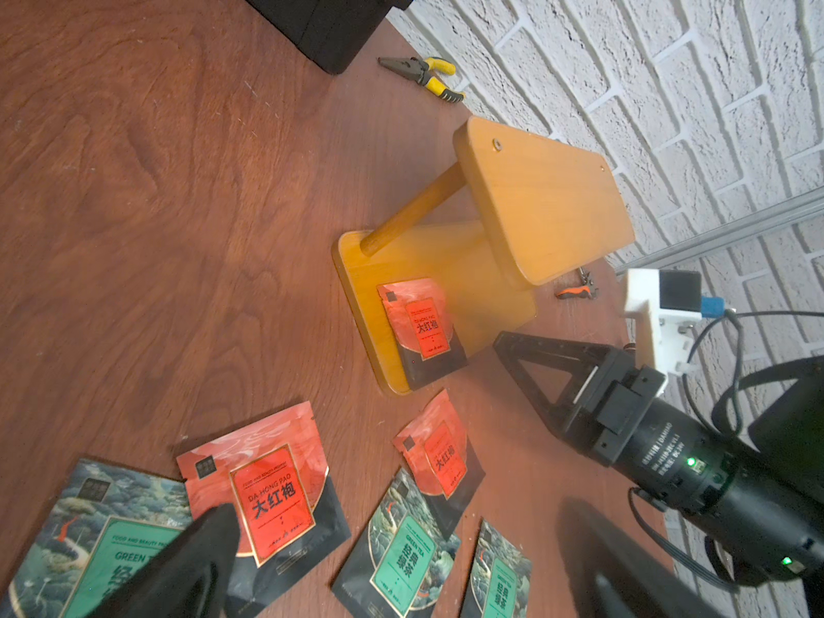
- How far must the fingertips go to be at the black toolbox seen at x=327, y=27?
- 0.369 metres from the fingertips.
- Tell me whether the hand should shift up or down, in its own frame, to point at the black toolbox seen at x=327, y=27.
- It's up in the gripper's frame.
